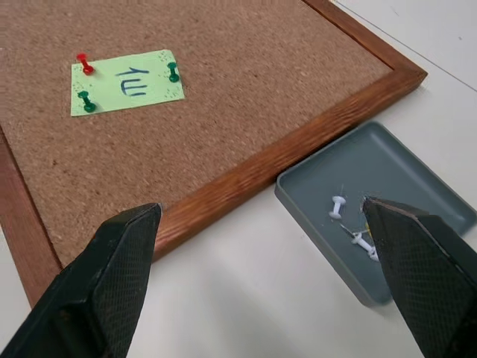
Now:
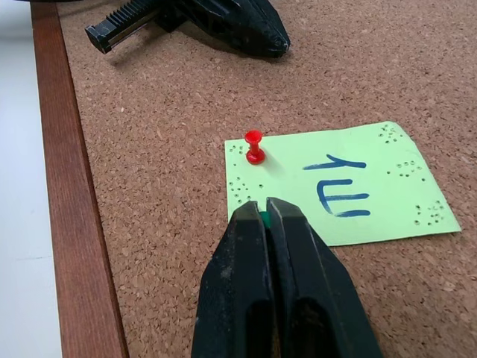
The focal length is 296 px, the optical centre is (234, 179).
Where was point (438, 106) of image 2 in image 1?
[197, 39]
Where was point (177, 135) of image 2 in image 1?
[41, 62]
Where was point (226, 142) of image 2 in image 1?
[72, 64]
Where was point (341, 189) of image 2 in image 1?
[134, 83]
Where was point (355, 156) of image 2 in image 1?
[144, 67]
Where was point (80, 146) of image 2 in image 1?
out of view
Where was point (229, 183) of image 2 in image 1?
[73, 85]
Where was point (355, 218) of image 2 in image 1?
[138, 96]
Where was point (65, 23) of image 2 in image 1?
out of view
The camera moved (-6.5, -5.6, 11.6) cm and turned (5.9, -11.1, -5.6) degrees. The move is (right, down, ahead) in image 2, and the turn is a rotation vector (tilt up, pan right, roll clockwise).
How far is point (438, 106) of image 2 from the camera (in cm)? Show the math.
Same point in image 1: (197, 39)
Lens distortion: small
Without the rotation = (197, 39) rotated by (-5.9, 11.1, 5.6) degrees = (267, 75)
Shift in x = 267 - 438 = -171 px
Pixels from centre = 267 - 234 = 33 px
Depth = (focal length * move right - pixels from centre * move ahead) / shift = (296 * (-6.5) - 33 * 11.6) / (-171) = (-1924 - 382.8) / (-171) = -2306.8 / (-171) = 13.5 cm
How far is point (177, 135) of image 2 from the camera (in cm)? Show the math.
Same point in image 1: (41, 62)
Lens distortion: small
Without the rotation = (41, 62) rotated by (-5.9, 11.1, 5.6) degrees = (128, 92)
Shift in x = 128 - 177 = -49 px
Pixels from centre = 128 - 234 = -106 px
Depth = (focal length * move right - pixels from centre * move ahead) / shift = (296 * (-6.5) - (-106) * 11.6) / (-49) = (-1924 - (-1229.6)) / (-49) = -694.4 / (-49) = 14.2 cm
